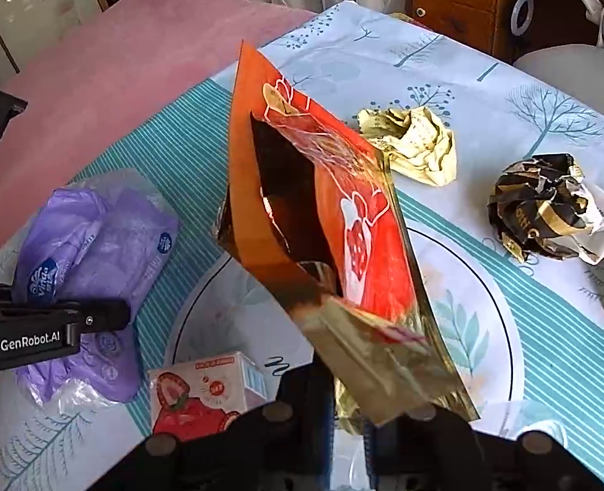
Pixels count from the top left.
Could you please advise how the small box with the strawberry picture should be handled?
Grip it gently by its sides so the carton isn't crushed.
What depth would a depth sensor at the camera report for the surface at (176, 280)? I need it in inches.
9.7 inches
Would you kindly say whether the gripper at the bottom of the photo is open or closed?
The gripper looks nearly closed, with only a narrow gap between its jaws.
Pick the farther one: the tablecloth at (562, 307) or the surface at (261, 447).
the tablecloth at (562, 307)
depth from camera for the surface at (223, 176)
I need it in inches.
11.6 inches
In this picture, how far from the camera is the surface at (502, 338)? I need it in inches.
7.1 inches
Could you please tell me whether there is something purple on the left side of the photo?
Yes, there is.
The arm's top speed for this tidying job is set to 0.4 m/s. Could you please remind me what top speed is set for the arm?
0.4 m/s
